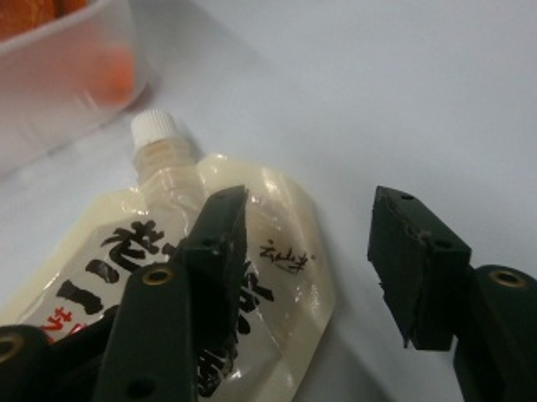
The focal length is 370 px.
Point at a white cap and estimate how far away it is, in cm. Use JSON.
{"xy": [153, 128], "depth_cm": 13.4}
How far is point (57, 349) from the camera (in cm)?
6.2
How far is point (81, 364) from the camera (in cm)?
6.3
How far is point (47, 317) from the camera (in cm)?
10.5
